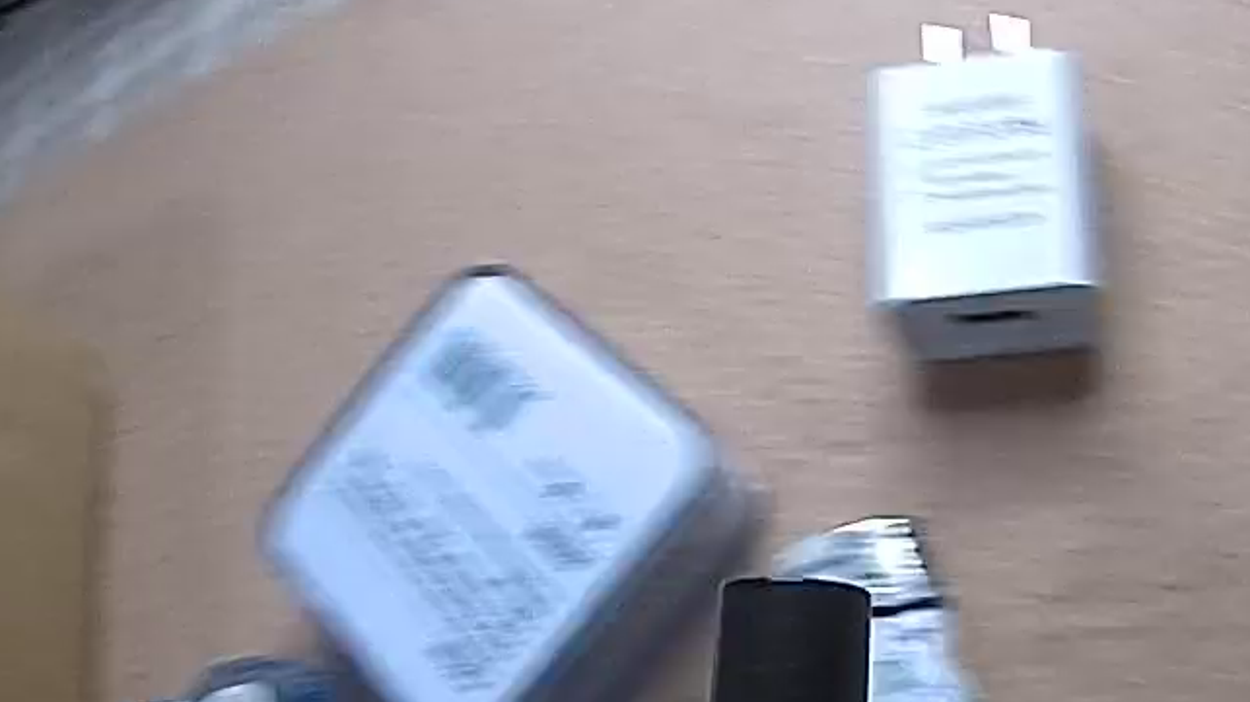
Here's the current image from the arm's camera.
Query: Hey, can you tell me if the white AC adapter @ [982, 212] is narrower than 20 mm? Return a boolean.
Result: false
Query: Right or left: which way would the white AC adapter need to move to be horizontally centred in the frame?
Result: left
